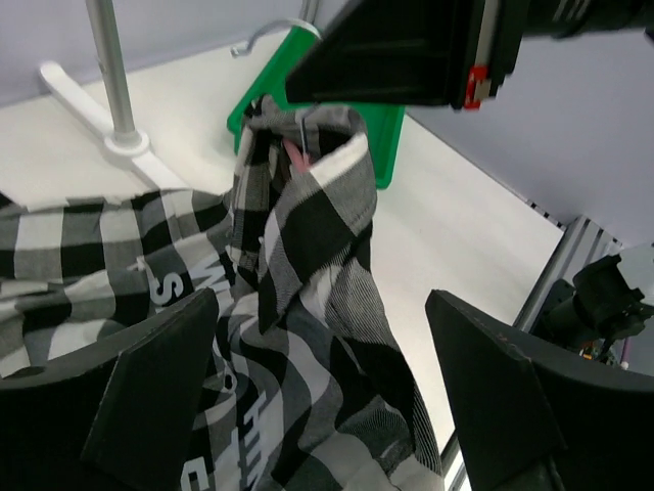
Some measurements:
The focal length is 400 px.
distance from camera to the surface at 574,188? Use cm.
75.1 cm.
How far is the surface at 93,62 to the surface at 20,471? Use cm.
72.1 cm.
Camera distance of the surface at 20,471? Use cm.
5.9 cm.
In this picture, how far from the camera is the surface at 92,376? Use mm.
71 mm.
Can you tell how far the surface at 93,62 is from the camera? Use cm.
61.6 cm.
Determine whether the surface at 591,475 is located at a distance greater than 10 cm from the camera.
No.
